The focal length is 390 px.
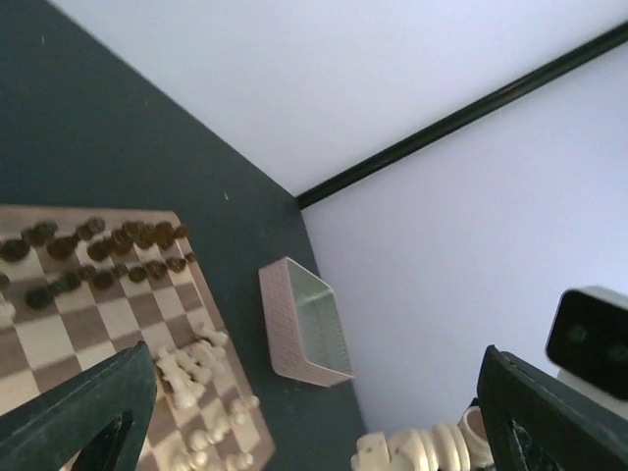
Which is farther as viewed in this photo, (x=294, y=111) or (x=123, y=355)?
(x=294, y=111)

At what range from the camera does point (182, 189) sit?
1.699ft

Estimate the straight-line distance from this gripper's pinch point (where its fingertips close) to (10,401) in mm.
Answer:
226

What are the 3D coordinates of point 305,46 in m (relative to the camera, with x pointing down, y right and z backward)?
(-0.317, -0.017, -0.633)

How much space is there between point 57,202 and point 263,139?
1.659 ft

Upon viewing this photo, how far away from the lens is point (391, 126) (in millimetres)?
864

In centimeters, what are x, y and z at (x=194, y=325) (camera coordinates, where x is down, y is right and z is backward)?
(8.8, -12.2, -38.8)

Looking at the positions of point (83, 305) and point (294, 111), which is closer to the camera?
point (83, 305)

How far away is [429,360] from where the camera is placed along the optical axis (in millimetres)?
755

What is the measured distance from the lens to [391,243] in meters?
0.871

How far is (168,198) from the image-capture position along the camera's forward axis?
48.2cm

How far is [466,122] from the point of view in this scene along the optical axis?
872 mm

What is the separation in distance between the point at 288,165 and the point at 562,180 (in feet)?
1.864

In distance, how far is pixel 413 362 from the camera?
2.515 feet

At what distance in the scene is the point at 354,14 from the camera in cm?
60.6

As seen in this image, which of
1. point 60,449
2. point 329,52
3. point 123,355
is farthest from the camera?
point 329,52

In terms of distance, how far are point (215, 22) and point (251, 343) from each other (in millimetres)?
463

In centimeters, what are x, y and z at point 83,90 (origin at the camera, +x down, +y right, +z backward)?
(-16.6, -26.2, -43.0)

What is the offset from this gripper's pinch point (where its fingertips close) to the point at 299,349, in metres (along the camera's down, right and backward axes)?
(0.116, -0.022, -0.419)

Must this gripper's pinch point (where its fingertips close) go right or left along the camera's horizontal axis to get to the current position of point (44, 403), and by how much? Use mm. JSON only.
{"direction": "left", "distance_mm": 46}

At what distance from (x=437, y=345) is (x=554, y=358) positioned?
1.959 feet

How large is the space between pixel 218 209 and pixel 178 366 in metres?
0.296

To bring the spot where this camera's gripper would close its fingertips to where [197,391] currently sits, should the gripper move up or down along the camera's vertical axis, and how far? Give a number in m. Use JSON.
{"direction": "down", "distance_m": 0.100}

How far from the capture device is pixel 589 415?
0.061 metres

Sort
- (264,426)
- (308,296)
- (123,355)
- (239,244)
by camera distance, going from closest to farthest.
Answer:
(123,355) → (264,426) → (239,244) → (308,296)

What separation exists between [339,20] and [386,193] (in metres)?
0.415

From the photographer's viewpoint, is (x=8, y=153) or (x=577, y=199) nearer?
(x=8, y=153)
